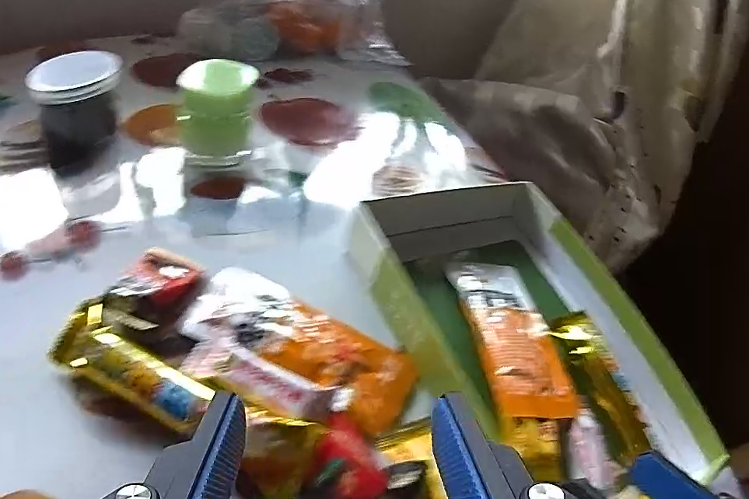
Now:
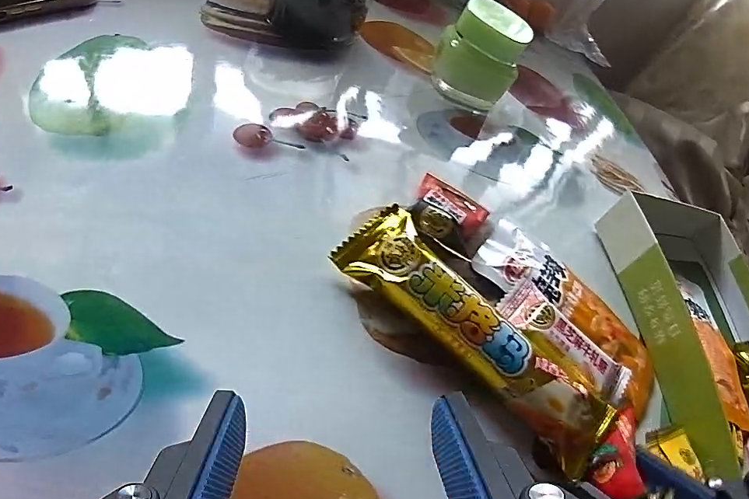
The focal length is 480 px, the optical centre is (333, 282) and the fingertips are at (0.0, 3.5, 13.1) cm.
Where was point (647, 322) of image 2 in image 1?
[400, 330]
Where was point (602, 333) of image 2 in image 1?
[320, 359]
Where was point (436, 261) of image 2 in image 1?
[113, 339]
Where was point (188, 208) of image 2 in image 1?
out of view
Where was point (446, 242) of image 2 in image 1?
[137, 316]
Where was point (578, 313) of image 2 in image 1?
[289, 345]
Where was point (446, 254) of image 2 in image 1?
[130, 328]
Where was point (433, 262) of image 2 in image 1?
[109, 341]
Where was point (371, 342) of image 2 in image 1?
[79, 411]
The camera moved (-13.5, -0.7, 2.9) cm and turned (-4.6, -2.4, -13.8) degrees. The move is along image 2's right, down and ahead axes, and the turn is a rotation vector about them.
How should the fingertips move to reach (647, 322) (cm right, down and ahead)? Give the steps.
In image 1: (400, 330)
Lens distortion: too large to triangulate
Depth by eye ≈ 22.9 cm
Right of the camera ≈ 17.8 cm
Down from the camera ≈ 2.2 cm
From the fingertips = (right, down, depth) - fingertips = (17.8, 2.2, 22.9) - (0.0, 3.5, 13.1) = (17.8, -1.3, 9.8) cm
Between the fingers? no
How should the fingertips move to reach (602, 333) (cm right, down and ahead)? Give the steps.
In image 1: (320, 359)
Lens distortion: too large to triangulate
Depth by eye ≈ 21.0 cm
Right of the camera ≈ 13.3 cm
Down from the camera ≈ 2.5 cm
From the fingertips = (right, down, depth) - fingertips = (13.3, 2.5, 21.0) - (0.0, 3.5, 13.1) = (13.3, -1.0, 7.9) cm
Between the fingers? no
